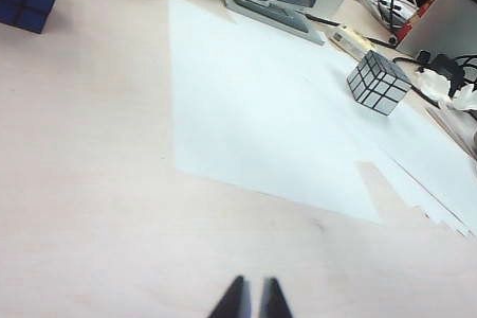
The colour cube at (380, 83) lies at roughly 25.6 in from the camera.
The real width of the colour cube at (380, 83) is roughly 3.0 in.
